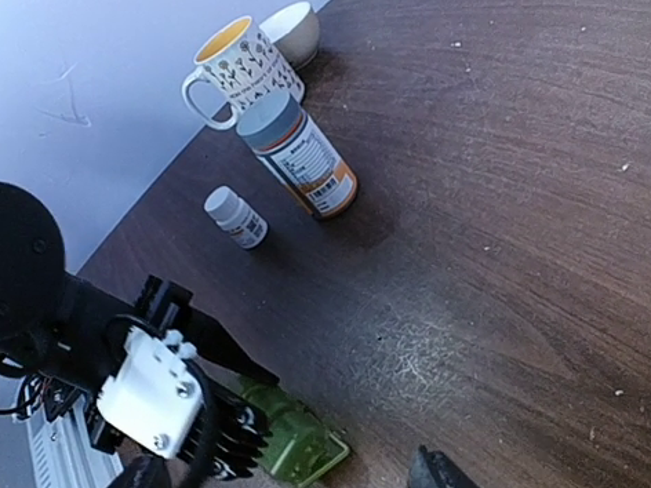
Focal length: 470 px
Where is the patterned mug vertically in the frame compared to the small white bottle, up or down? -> up
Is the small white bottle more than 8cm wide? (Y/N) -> N
